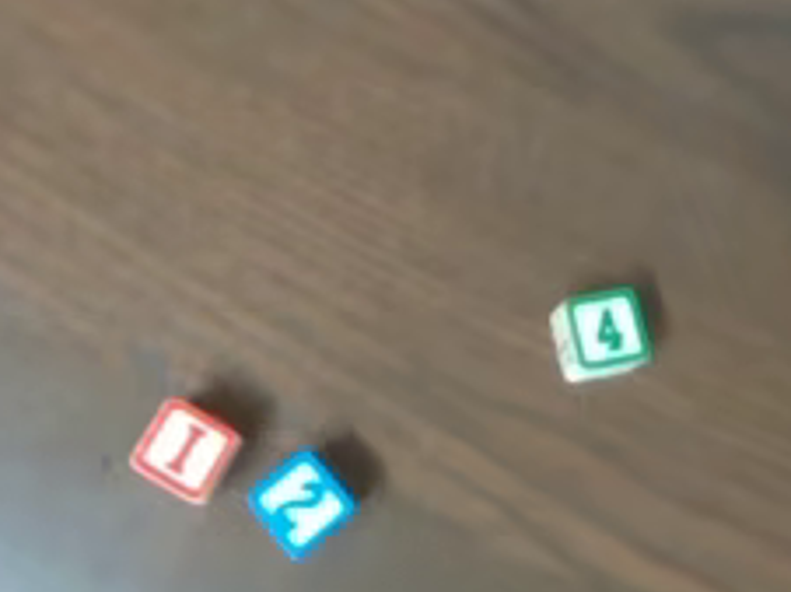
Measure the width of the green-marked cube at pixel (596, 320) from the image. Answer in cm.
Maybe 3.5 cm.
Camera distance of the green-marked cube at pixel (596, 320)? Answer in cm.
About 45.0 cm.
